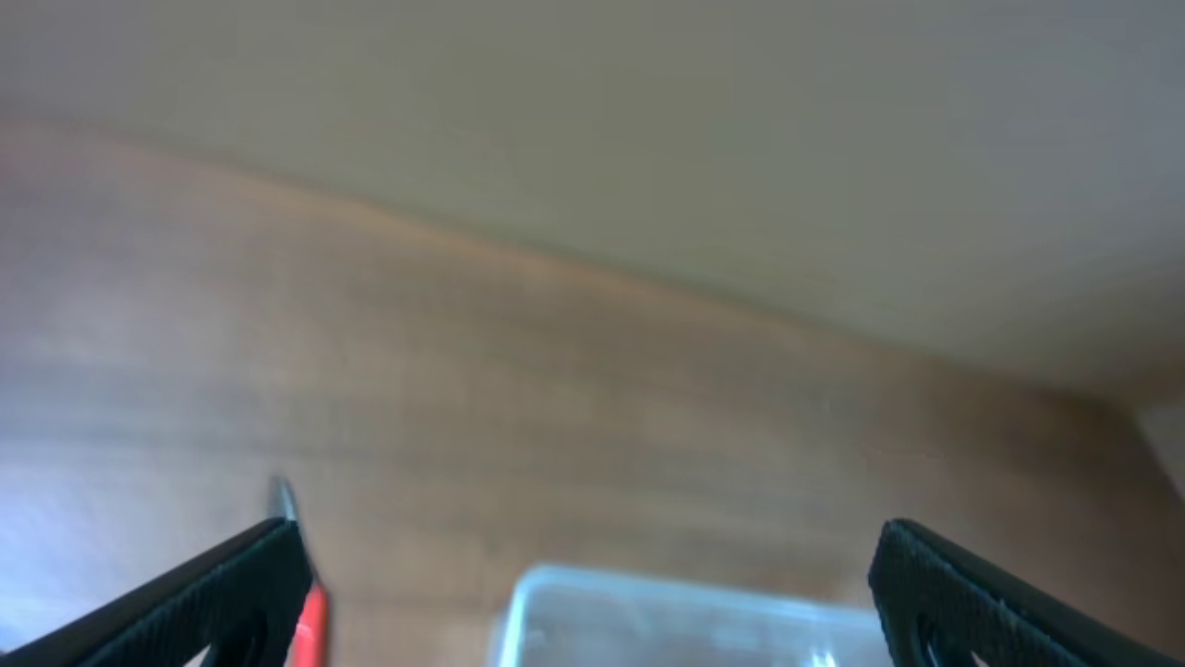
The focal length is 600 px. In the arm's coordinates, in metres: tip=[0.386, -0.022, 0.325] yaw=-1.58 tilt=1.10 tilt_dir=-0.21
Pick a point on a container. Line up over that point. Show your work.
Container: at (589, 617)
Spot straight below the gripper: below the image
Offset right in the image ≈ 0.137 m
Offset up in the image ≈ 0.052 m
Image right, in the arm's axes = (cos(yaw), sin(yaw)) = (cos(-1.58), sin(-1.58)) = (-0.009, -1.000)
Image up, in the arm's axes = (-sin(yaw), cos(yaw)) = (1.000, -0.009)
Move = offset right * image right + offset up * image up = 0.137 * (-0.009, -1.000) + 0.052 * (1.000, -0.009) = (0.051, -0.137) m
New position = tip + move = (0.386, -0.022) + (0.051, -0.137) = (0.437, -0.159) m
Distance to move = sqrt(0.051^2 + (-0.137)^2) = 0.146 m
Lined up already (within 0.02 m)? 0.146 >= 0.02, so no
